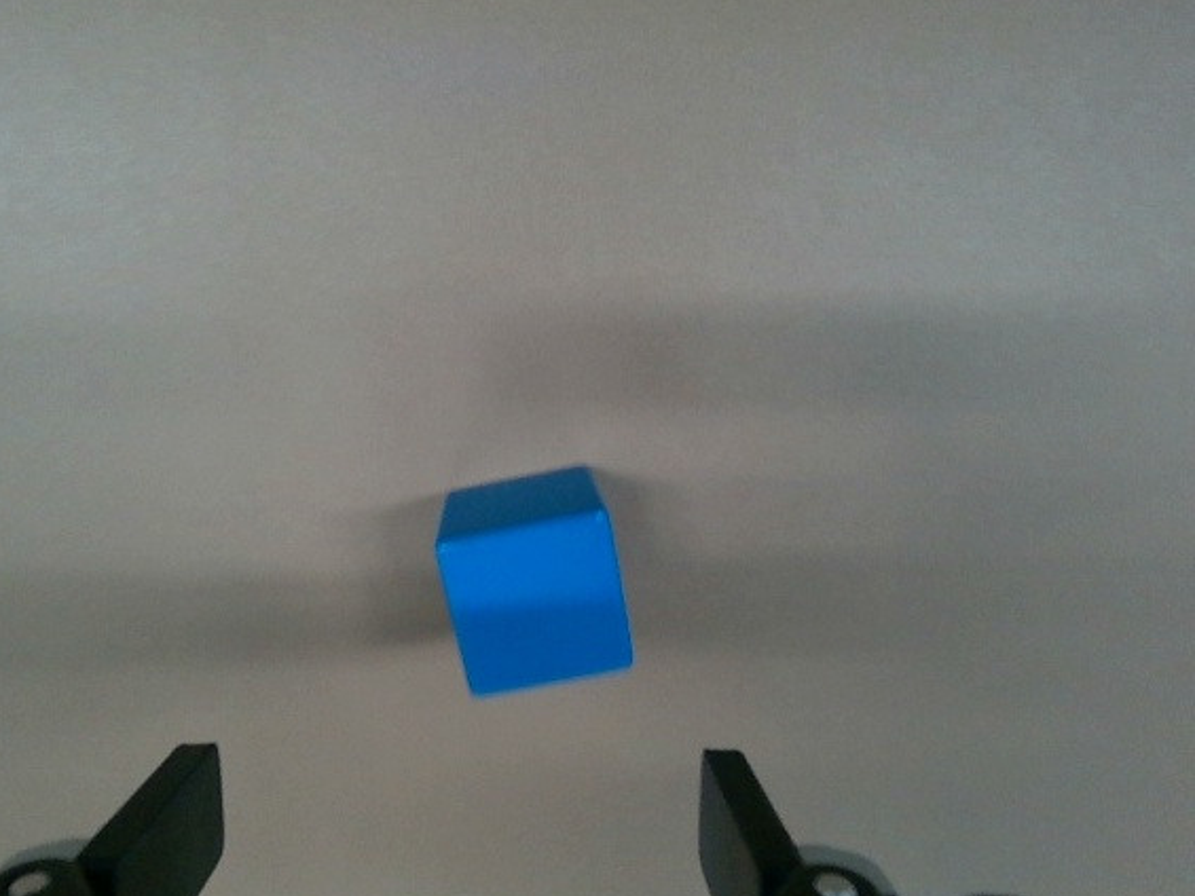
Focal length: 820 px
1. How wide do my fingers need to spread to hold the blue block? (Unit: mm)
~48 mm
